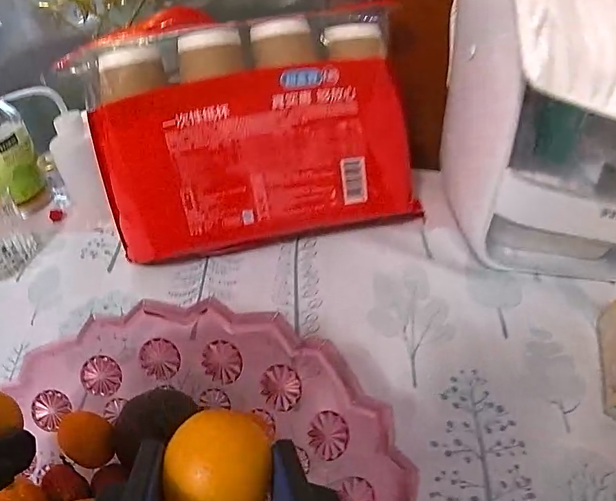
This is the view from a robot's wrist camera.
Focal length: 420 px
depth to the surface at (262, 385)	25.3 cm
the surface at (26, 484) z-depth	16.7 cm
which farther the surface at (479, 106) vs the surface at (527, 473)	the surface at (479, 106)
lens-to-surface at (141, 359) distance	25.7 cm
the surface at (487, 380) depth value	30.0 cm
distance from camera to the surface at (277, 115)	33.8 cm
